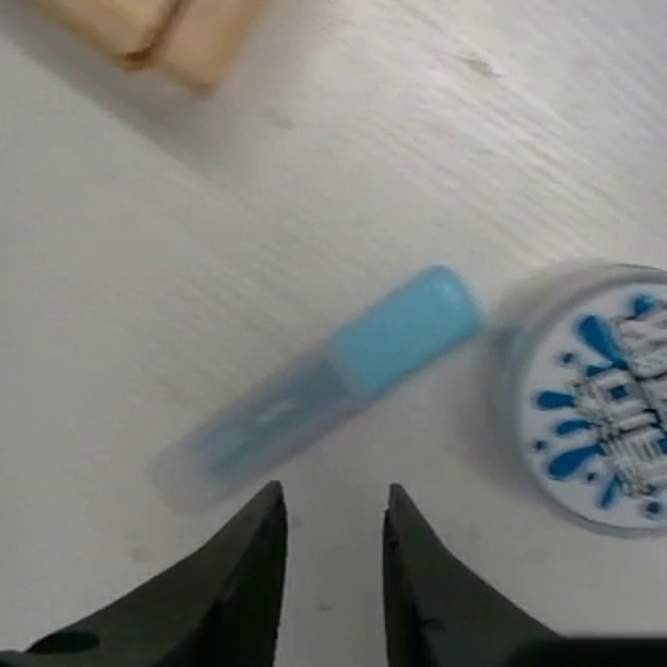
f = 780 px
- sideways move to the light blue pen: 0.6 centimeters left
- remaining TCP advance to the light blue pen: 7.6 centimeters
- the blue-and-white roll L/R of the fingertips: right
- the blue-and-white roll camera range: 17.9 centimeters
